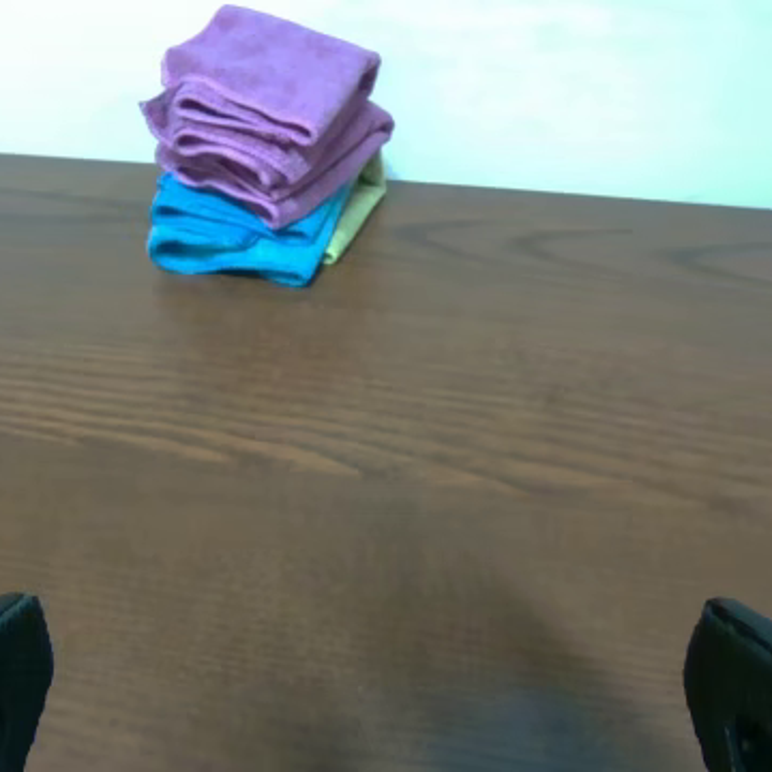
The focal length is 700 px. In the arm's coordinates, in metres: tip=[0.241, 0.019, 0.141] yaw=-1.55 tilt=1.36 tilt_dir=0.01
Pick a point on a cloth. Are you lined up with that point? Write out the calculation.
Cloth: at (209, 236)
Going straight down, the gripper lands: below the picture
Offset right in the picture ≈ -0.096 m
Offset up in the picture ≈ 0.362 m
Picture right, in the arm's axes = (cos(yaw), sin(yaw)) = (cos(-1.55), sin(-1.55)) = (0.021, -1.000)
Picture up, in the arm's axes = (-sin(yaw), cos(yaw)) = (1.000, 0.021)
Move = offset right · picture right + offset up · picture up = -0.096 · (0.021, -1.000) + 0.362 · (1.000, 0.021) = (0.360, 0.104) m
New position = tip + move = (0.241, 0.019) + (0.360, 0.104) = (0.601, 0.123) m
Distance to move = √(0.360² + 0.104²) = 0.375 m
Lined up (within 0.02 m)? 0.375 ≥ 0.02, so no
